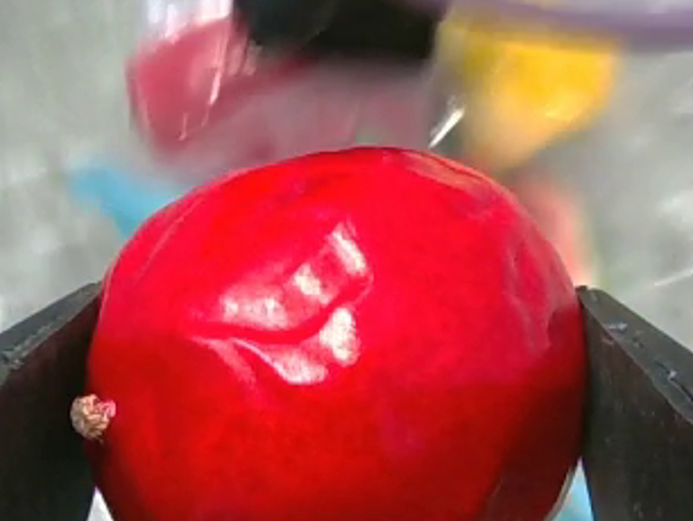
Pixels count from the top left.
how far the glossy red apple @ (338, 397) from the spot at (476, 238)
I need it in millimeters. No need to be exact. Number only. Answer: 31
How far off is the glossy red apple @ (338, 397) from whoever took this picture? I need it in millimeters. No need to be exact. Number only. Answer: 108
Does the spot at (198, 211) lie beyond 80 mm of the camera? Reply YES or NO. Answer: YES
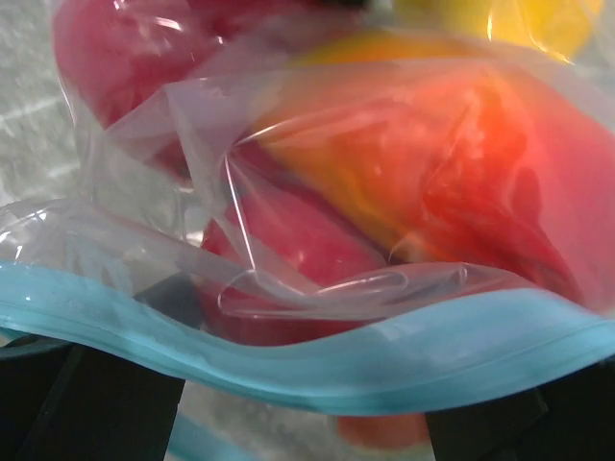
how far the spot at (82, 145) from the spot at (183, 195)
I need it in millimeters. No need to be exact. Number only. Answer: 71
How far off is the spot at (388, 188) from whoever took this picture? I need it in millimeters. No need to be exact. Number only. Answer: 167
Does the spot at (82, 145) lie beyond 100 mm of the camera? Reply YES or NO. Answer: YES
